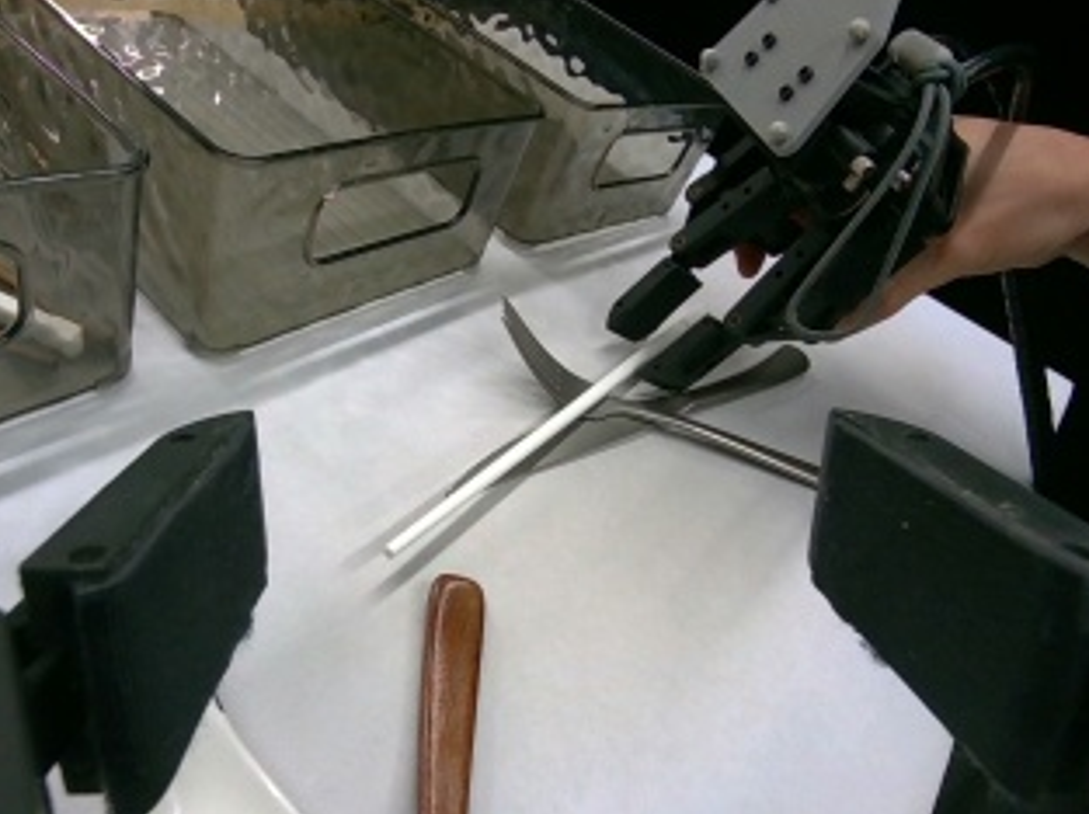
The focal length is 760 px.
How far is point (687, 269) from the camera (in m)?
0.323
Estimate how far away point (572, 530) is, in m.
0.254
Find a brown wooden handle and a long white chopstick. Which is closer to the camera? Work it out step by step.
Brown wooden handle: pixel (457, 600), depth ~ 20.9 cm
Long white chopstick: pixel (652, 346), depth ~ 33.4 cm
Compare the depths: 20.9 < 33.4
Closer: brown wooden handle
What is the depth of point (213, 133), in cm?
35.4
